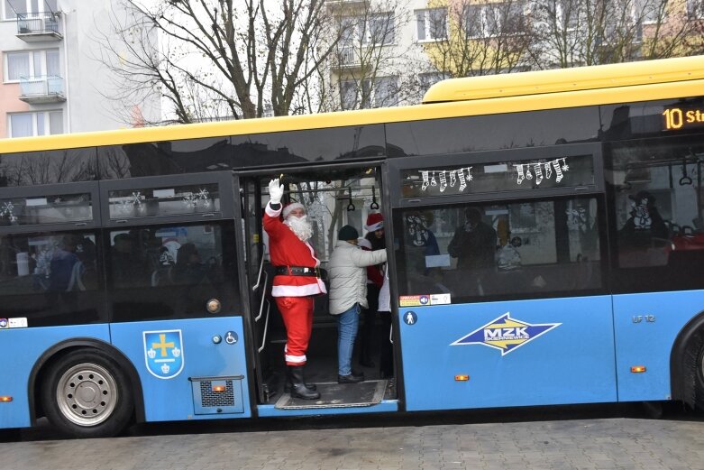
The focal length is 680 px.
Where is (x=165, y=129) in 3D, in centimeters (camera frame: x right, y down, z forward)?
(-167, -95, 609)

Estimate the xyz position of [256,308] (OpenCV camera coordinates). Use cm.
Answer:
(-90, 69, 641)

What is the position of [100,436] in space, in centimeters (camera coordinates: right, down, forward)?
(-231, 185, 625)

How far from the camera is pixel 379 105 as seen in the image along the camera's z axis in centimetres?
1923

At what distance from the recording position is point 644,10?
715 inches

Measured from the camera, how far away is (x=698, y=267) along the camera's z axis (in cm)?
571

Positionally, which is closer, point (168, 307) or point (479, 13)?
point (168, 307)

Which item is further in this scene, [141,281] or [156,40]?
[156,40]

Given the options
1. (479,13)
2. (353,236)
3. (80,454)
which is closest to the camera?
(80,454)

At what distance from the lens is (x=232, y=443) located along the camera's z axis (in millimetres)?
5410

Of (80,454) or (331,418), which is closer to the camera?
(80,454)

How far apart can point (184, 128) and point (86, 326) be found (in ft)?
6.56

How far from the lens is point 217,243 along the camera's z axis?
237 inches

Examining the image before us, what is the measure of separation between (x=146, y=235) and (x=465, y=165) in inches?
114

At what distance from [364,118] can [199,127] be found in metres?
1.47

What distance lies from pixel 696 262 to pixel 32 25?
1339 inches

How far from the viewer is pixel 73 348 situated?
6.23 meters

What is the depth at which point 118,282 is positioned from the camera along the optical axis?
6.14 metres

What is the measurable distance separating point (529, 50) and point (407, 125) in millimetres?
14144

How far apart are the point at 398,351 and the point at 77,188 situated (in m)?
3.23

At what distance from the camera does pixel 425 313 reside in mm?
5848

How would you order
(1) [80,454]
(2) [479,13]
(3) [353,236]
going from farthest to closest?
(2) [479,13]
(3) [353,236]
(1) [80,454]

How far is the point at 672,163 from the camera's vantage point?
18.8 feet
